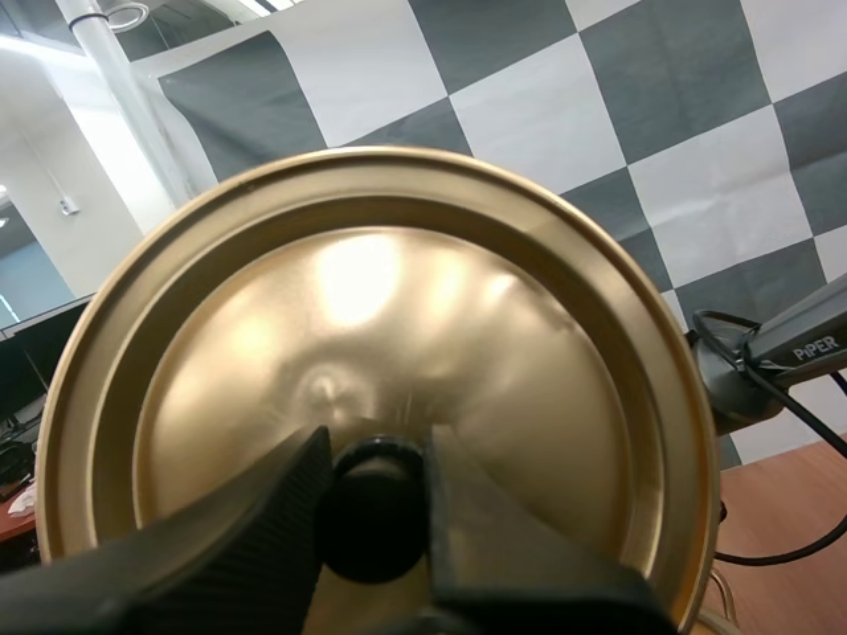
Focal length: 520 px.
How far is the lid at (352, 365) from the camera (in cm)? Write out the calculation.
Actual size ≈ 17.3 cm
Edge pixels: (73, 335), (706, 405)
Apparent size = √((706 − 73)² + (405 − 335)²) = 637 px
Depth = focal length × actual size / apparent size = 520 × 17.3 / 637 = 14.1 cm
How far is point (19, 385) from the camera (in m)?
2.65
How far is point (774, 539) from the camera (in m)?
0.52
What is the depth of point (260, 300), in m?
0.15
